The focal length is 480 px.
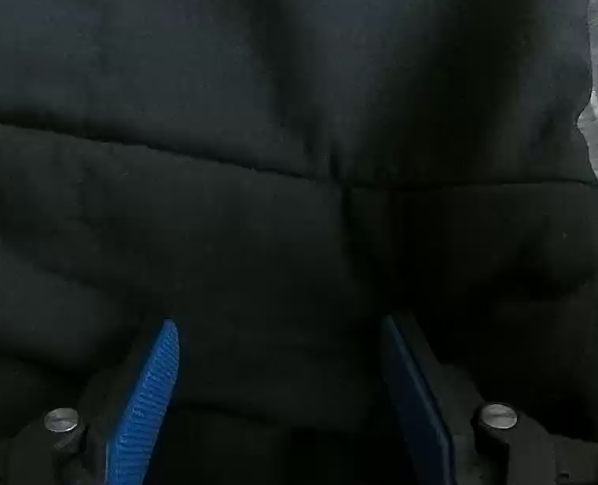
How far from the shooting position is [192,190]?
10.8 centimetres

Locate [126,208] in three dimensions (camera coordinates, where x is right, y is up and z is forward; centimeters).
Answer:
(-4.0, 0.7, 10.7)

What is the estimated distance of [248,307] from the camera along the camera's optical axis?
11.5 centimetres

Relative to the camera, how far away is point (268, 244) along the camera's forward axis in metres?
0.112

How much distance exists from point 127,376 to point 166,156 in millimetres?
50

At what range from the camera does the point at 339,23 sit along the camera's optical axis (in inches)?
4.29

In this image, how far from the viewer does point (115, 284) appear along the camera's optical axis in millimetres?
113

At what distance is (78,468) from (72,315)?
0.052 m

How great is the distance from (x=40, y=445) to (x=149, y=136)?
73 mm

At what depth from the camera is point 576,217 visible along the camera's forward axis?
100 mm

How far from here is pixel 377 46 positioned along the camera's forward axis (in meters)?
0.111

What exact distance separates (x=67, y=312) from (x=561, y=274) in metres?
0.117

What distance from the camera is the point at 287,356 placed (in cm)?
11.6

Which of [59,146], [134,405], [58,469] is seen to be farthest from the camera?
[59,146]

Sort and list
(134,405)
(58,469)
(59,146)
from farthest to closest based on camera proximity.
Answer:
(59,146)
(134,405)
(58,469)

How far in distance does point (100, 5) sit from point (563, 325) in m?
0.137

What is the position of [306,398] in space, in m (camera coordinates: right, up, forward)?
(0.002, -0.038, 0.114)

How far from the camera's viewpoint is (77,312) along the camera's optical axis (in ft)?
0.359

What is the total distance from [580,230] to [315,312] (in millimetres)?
67

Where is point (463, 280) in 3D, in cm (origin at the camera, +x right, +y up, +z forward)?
(3.8, -0.9, 10.7)

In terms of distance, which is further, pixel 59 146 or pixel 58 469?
pixel 59 146

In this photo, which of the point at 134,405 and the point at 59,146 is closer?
the point at 134,405
